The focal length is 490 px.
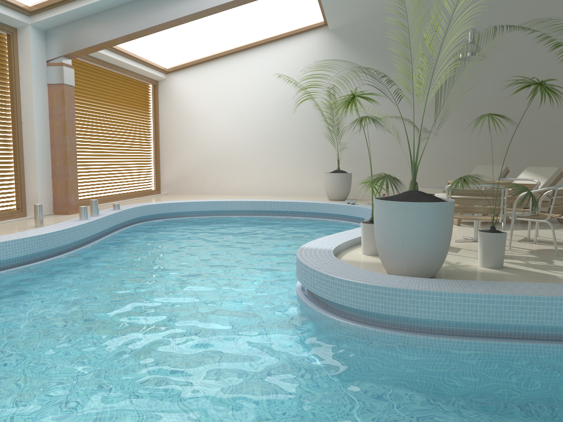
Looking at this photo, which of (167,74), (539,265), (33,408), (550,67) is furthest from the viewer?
(167,74)

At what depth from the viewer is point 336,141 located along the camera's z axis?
1121 cm

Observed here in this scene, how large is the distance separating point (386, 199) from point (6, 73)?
6.92m

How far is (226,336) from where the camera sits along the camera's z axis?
3397 mm

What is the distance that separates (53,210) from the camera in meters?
8.36

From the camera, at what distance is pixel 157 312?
392cm

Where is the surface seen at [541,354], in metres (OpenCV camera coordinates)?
(1.66, 0.91, 3.11)

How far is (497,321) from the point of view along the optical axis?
10.8ft

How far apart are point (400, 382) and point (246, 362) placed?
0.91 m

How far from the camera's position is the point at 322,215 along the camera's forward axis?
1008 cm

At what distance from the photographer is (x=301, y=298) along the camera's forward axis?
4325mm

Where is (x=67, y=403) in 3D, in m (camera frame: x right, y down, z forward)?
(-1.08, 0.97, 2.47)

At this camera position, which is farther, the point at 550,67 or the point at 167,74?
the point at 167,74

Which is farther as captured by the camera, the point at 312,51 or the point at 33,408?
the point at 312,51

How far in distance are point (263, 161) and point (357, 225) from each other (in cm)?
439

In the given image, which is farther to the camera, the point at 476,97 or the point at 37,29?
the point at 476,97

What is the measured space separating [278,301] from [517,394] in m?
2.10

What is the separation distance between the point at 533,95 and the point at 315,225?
5.07 meters

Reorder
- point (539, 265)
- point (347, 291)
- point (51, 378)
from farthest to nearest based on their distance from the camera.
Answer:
1. point (539, 265)
2. point (347, 291)
3. point (51, 378)

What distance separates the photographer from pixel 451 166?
39.1 feet

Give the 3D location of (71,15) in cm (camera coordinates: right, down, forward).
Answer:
(-332, -310, 771)

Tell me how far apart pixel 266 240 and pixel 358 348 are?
423 centimetres

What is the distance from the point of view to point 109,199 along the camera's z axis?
418 inches
